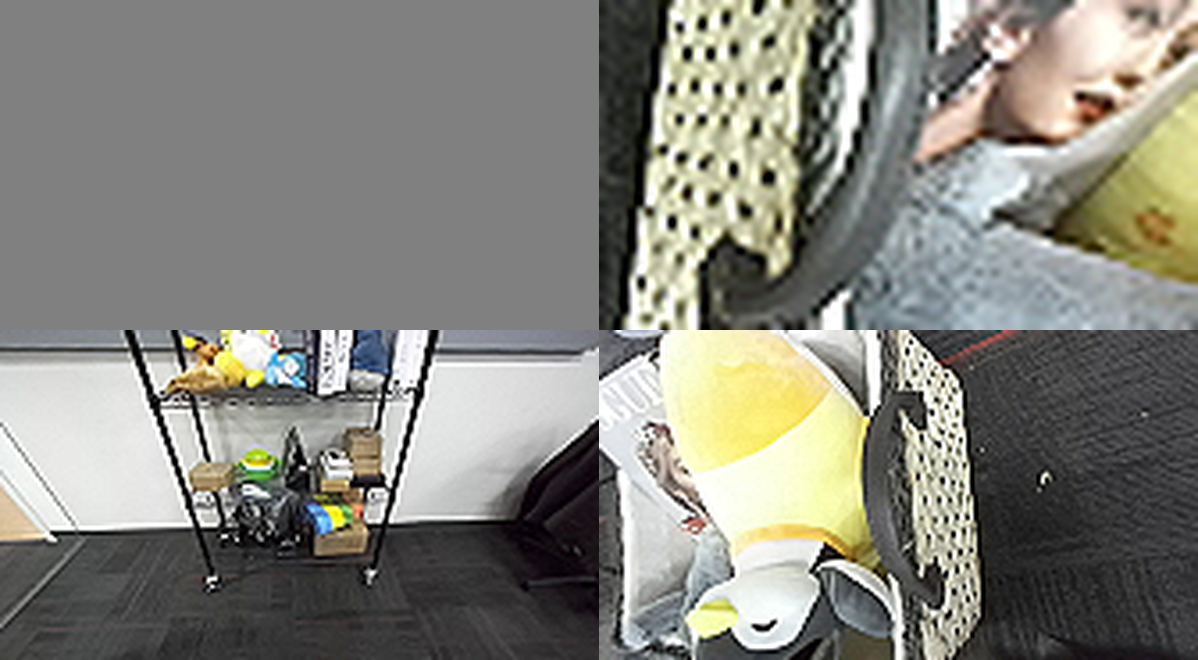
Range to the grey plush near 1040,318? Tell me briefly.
The depth is 26.7 cm.
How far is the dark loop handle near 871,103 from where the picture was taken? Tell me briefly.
14.7 cm or so.
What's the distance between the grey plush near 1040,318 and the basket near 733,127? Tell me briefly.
~13.0 cm
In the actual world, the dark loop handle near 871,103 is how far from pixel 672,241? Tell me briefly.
16.5 cm or so.
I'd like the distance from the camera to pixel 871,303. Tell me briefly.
Maybe 26.5 cm.
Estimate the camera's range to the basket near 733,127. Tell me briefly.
Approximately 24.4 cm.
